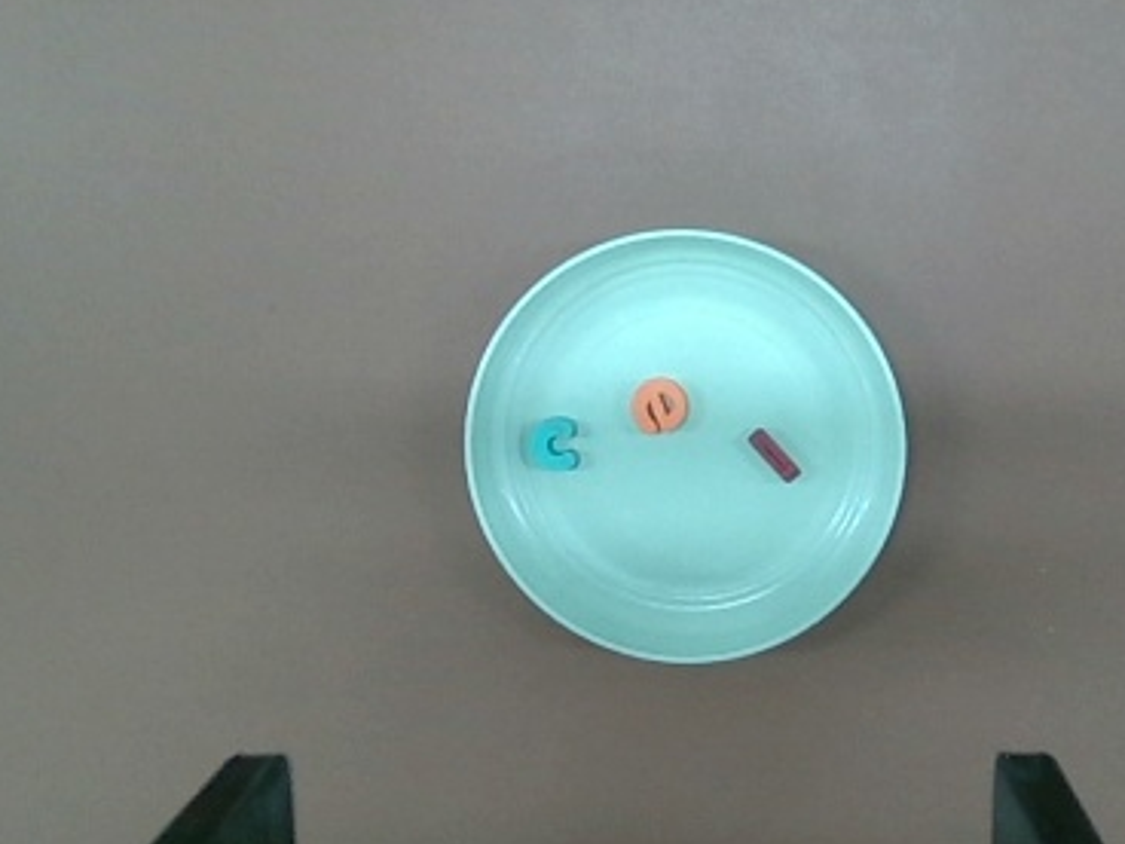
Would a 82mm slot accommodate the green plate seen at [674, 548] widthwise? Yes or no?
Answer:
no
